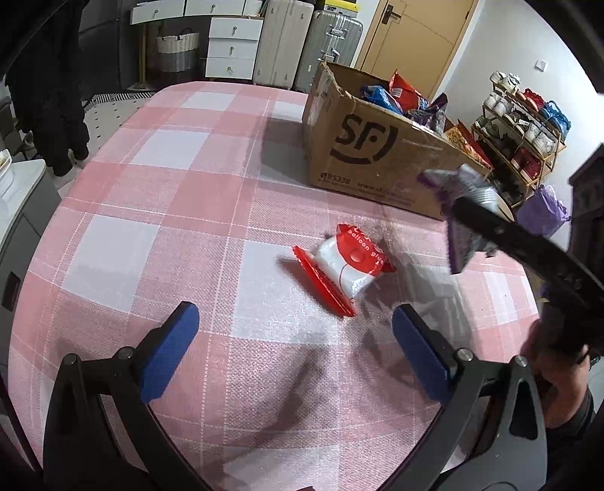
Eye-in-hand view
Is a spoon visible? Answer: No
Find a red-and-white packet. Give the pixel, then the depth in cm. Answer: <347, 272>, 18.0 centimetres
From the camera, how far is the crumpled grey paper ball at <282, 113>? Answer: Not in the image
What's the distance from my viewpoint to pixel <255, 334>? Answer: 15.9 centimetres
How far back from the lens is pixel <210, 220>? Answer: 20.9 centimetres
